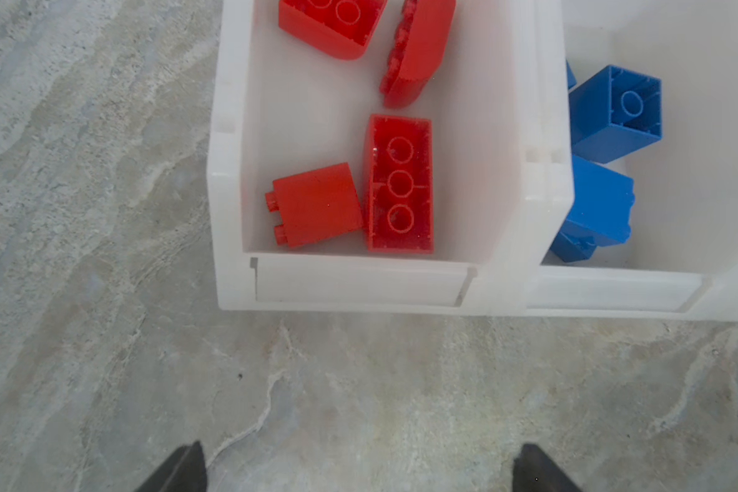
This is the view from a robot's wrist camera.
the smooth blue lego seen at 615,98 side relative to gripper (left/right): right
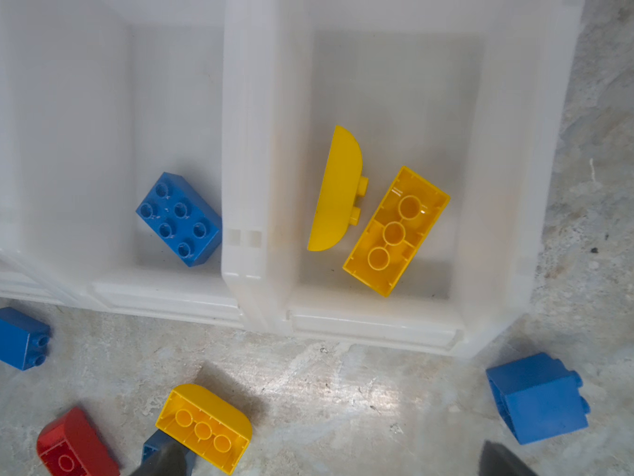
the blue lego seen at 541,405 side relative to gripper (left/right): right
